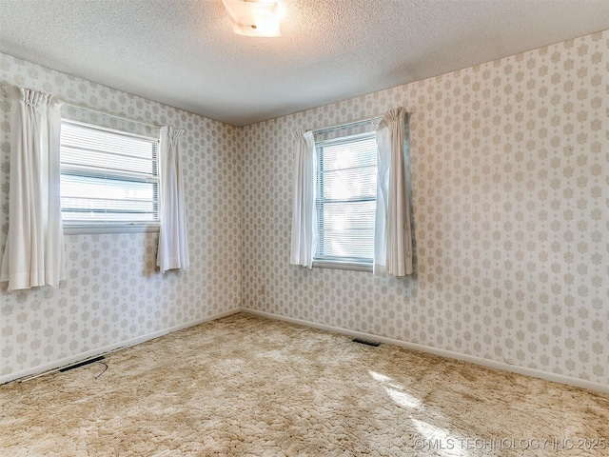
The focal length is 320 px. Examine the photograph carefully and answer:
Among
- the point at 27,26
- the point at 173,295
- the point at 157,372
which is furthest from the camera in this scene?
the point at 173,295

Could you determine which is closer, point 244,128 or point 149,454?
point 149,454

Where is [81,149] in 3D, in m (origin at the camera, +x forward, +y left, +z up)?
(2.93, 2.04, 0.72)

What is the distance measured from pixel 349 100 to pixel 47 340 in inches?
143

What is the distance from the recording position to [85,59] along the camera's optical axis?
2.57m

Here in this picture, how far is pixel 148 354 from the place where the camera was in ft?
9.93

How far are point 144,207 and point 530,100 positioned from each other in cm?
369

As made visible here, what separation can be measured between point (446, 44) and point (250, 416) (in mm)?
2953

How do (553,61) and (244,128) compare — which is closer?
(553,61)

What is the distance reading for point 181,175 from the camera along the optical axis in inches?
142

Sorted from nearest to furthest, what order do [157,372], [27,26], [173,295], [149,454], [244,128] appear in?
[149,454], [27,26], [157,372], [173,295], [244,128]

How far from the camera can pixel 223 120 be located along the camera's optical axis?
417 centimetres

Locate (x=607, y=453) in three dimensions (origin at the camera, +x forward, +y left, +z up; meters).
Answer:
(1.68, -1.59, -1.18)

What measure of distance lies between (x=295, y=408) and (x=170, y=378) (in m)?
1.09

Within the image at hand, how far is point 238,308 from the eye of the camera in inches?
177

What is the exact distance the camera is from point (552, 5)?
1971 mm

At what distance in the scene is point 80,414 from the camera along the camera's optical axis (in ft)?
6.71

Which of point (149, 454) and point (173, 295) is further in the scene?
point (173, 295)

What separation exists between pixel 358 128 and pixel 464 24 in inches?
55.5

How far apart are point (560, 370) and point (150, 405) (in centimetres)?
299

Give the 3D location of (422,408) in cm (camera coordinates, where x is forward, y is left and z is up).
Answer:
(209, -77, -118)

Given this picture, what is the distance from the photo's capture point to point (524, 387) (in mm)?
2350

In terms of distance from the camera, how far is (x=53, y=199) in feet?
8.75
